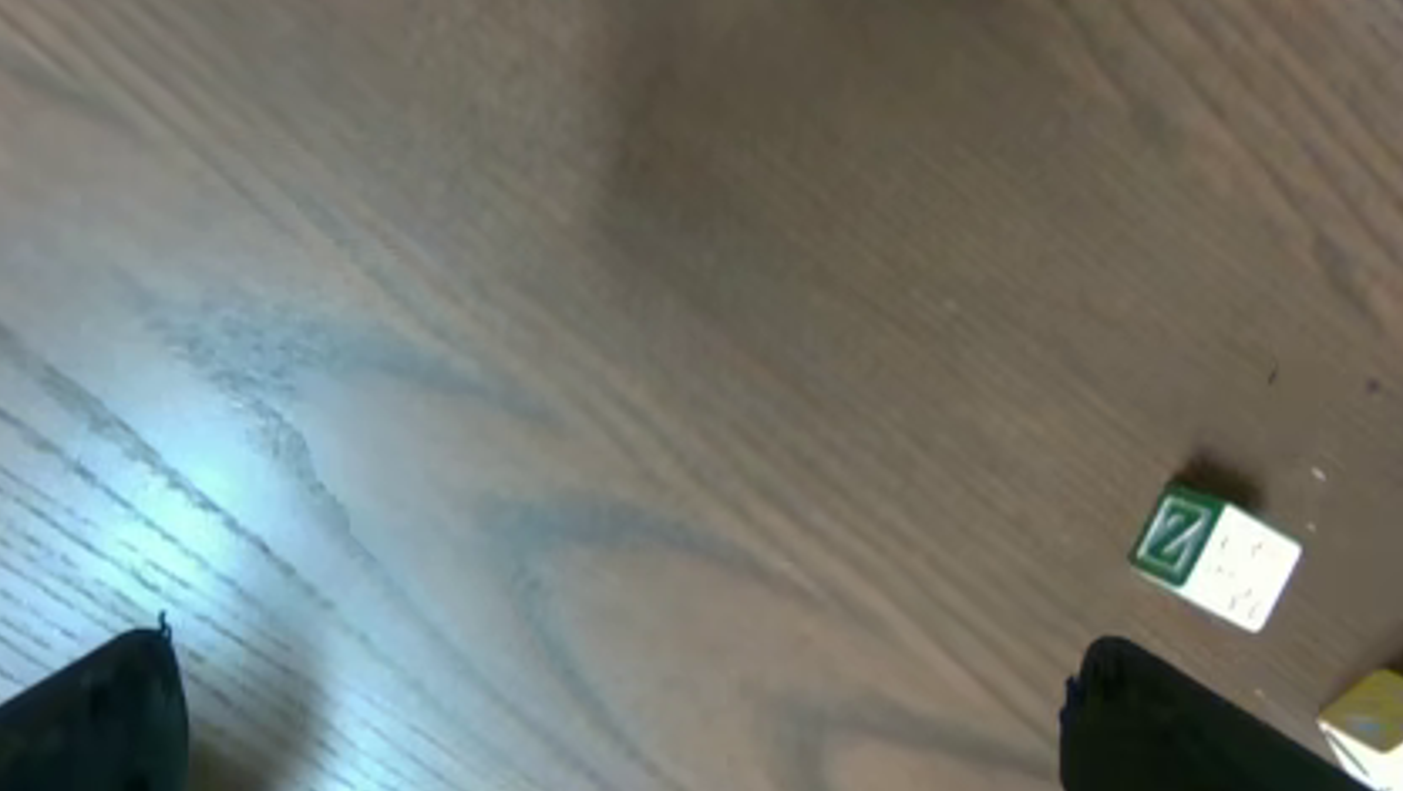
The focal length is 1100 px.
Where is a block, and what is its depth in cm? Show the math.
Pixel: (1206, 553)
Opposite edges: (1191, 601), (1238, 508)
Size in pixels = √((1238 − 1191)² + (601 − 508)²) = 104 px
Physical size ≈ 3.1 cm
Depth = focal length × physical size ÷ size in pixels = 1100 × 3.1 ÷ 104 = 32.8 cm
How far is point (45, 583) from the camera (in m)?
0.308
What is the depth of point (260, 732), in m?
0.318
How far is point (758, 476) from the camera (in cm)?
33.5
